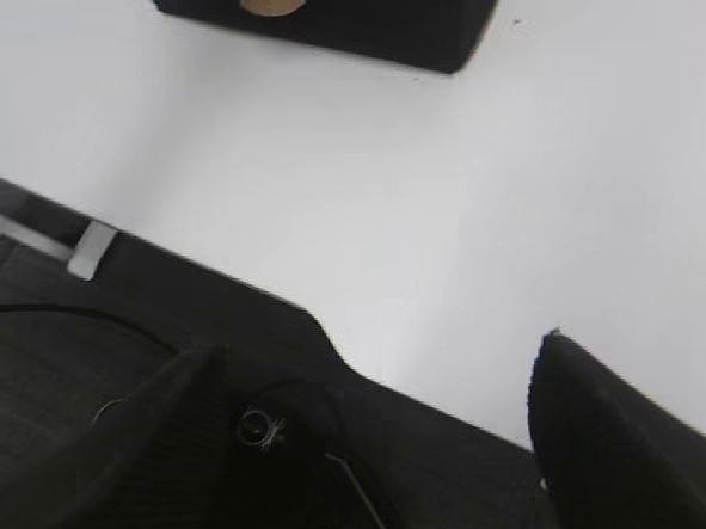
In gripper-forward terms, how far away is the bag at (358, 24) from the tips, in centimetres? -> 29.9cm
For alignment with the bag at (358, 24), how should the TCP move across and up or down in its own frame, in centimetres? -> 0.7cm left; 5.8cm up
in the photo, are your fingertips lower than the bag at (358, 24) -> yes
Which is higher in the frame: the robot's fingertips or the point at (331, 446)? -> the robot's fingertips
